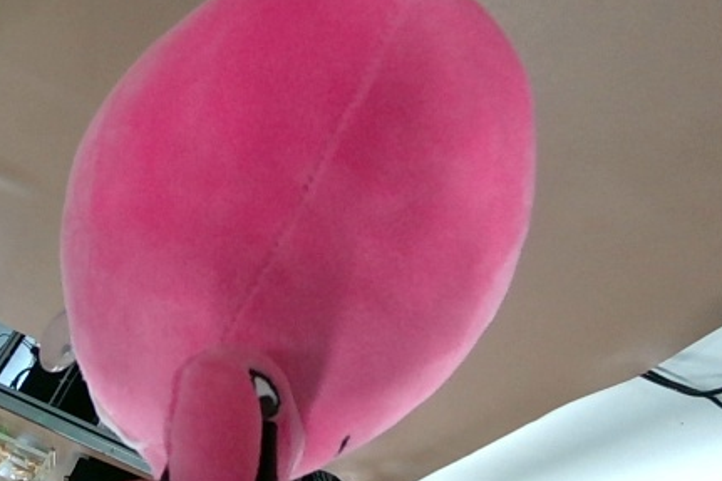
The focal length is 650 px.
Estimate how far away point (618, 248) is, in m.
0.64
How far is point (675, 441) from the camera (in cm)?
87.1
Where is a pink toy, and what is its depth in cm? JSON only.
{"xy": [299, 205], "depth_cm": 15.0}
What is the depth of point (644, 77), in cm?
49.8
